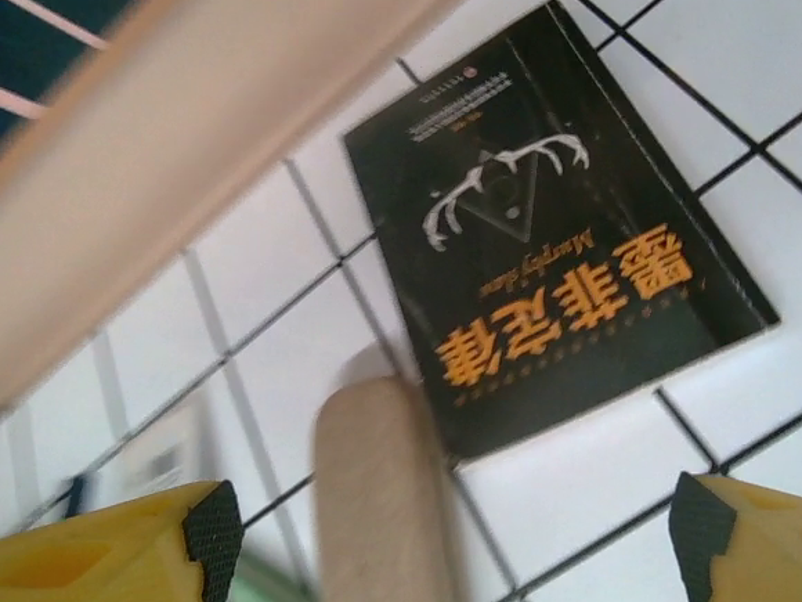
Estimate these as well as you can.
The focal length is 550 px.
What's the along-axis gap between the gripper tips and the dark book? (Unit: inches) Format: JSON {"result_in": 6.4}
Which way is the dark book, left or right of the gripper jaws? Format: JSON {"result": "right"}
